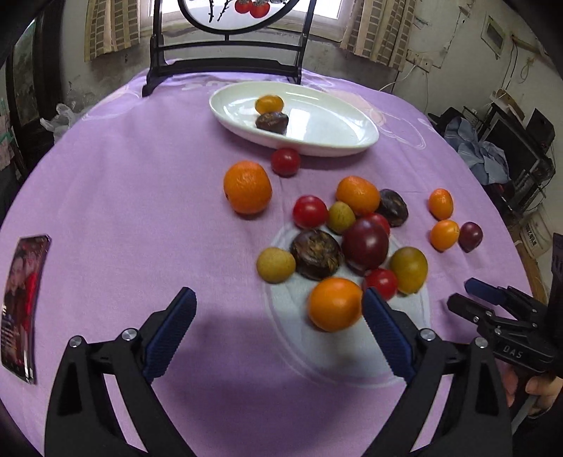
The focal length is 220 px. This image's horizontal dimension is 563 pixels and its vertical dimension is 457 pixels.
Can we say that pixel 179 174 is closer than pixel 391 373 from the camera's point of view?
No

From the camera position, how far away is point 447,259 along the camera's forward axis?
200mm

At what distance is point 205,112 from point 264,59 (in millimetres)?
243

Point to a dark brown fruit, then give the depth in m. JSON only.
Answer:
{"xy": [272, 122], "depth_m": 0.244}

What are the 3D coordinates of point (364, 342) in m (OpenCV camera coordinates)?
(0.065, 0.084, 0.139)

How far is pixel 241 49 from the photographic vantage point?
30.32 inches

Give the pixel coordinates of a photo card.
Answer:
(21,309)

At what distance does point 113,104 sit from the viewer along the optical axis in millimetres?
290

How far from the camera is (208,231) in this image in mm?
175

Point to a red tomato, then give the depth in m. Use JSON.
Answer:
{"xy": [286, 161], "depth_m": 0.215}

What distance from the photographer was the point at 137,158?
0.213m

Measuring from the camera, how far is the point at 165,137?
243mm

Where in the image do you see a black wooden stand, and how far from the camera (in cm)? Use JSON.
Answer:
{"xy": [225, 66], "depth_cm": 38.5}

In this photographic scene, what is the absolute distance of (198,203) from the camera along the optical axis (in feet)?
0.624

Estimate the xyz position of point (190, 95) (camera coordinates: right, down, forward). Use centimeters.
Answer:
(-16.7, -26.1, 32.9)

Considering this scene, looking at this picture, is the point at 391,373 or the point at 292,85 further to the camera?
the point at 292,85

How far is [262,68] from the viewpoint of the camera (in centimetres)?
39.7

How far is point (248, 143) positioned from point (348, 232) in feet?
0.573

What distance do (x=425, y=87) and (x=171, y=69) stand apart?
1.341m

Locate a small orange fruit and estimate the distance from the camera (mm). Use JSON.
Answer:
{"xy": [269, 104], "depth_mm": 273}

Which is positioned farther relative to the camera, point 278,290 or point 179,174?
point 179,174

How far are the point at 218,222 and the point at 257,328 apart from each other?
0.094 m

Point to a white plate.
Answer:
(352,141)
